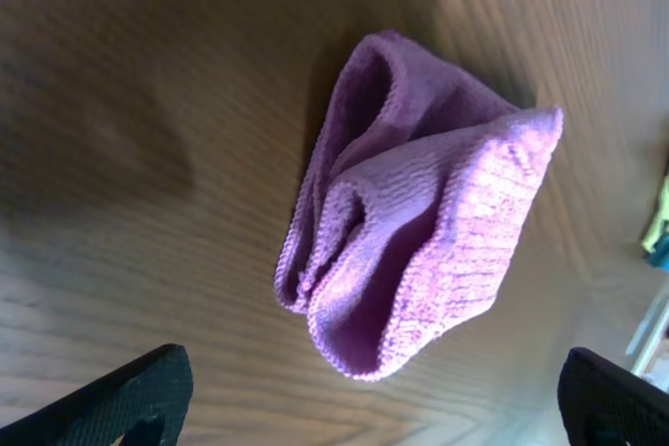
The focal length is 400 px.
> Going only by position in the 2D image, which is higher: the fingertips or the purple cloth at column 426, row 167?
the purple cloth at column 426, row 167
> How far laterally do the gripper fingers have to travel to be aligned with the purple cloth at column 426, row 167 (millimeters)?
19 to the right
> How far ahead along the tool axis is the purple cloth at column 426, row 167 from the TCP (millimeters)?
54
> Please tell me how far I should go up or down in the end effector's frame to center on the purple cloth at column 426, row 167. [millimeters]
31 up
